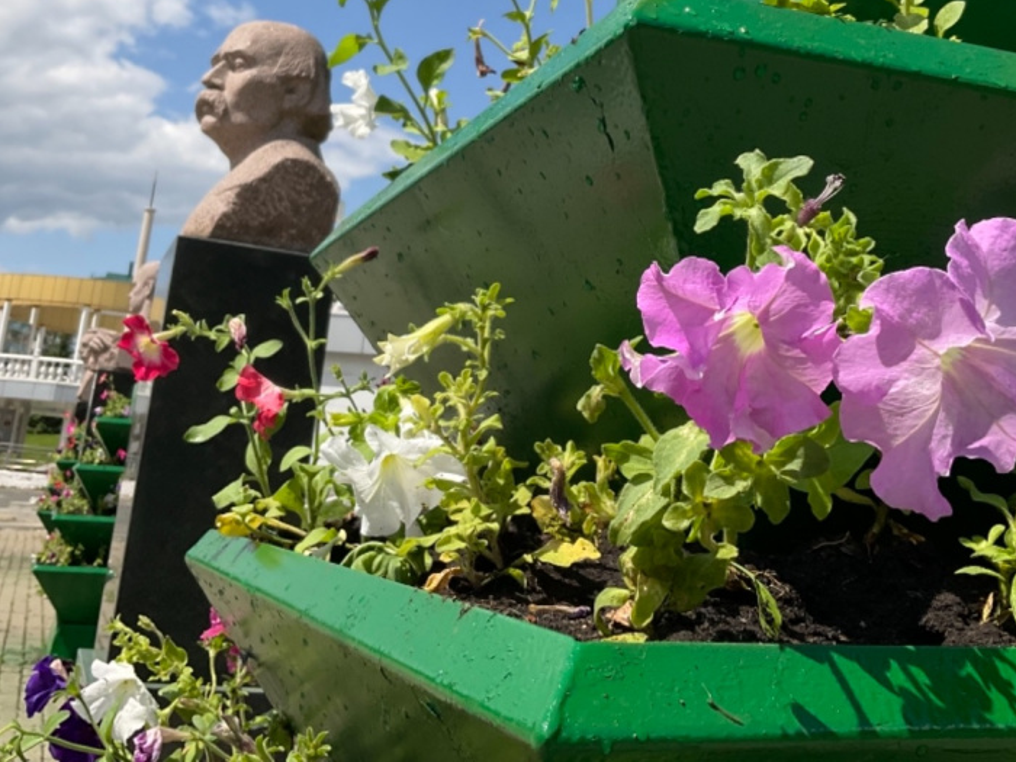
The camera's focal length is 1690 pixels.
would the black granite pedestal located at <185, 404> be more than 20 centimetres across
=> yes
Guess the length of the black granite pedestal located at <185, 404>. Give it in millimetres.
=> 1237 millimetres
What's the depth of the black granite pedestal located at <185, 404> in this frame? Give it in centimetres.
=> 493.4 centimetres
